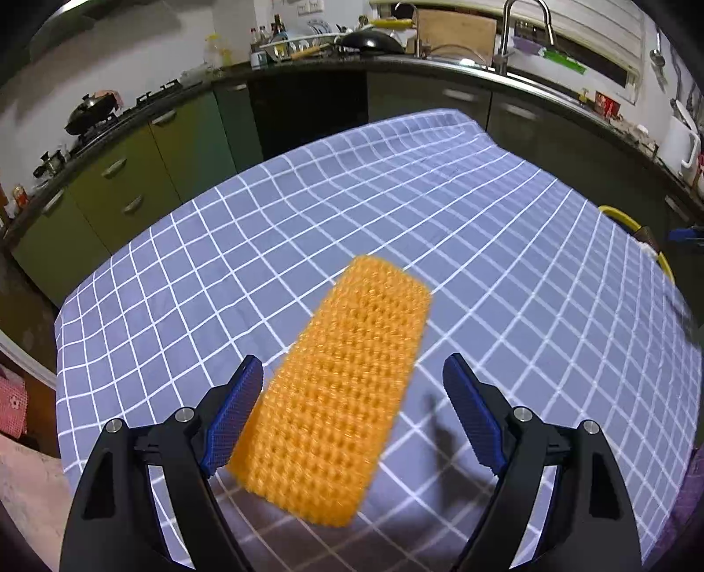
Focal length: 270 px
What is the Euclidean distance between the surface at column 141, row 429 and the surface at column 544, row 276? ~10.4 inches
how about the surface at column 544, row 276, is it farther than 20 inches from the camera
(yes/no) No
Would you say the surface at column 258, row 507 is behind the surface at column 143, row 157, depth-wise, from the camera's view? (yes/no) No
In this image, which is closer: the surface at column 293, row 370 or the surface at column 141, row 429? The surface at column 141, row 429
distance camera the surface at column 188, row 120 ~38.0 inches
